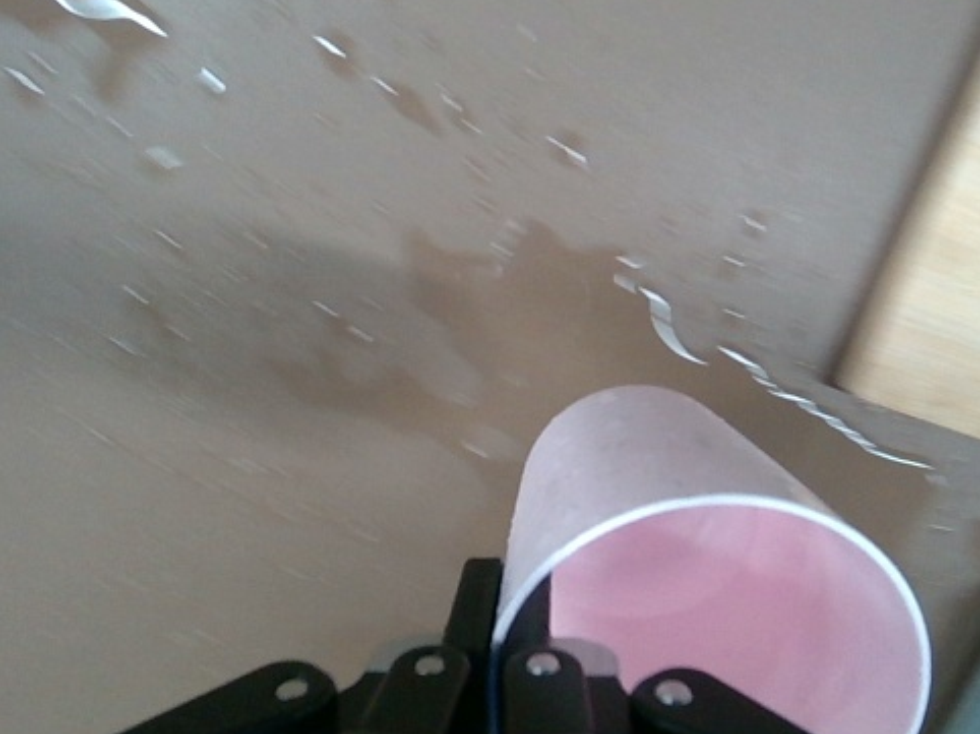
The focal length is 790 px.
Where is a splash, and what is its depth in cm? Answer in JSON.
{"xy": [94, 9], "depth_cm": 27.0}
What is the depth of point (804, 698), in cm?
16.7
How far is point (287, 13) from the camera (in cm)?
27.8
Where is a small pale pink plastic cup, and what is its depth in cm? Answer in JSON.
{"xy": [686, 552], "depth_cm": 21.3}
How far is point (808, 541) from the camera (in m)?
0.186
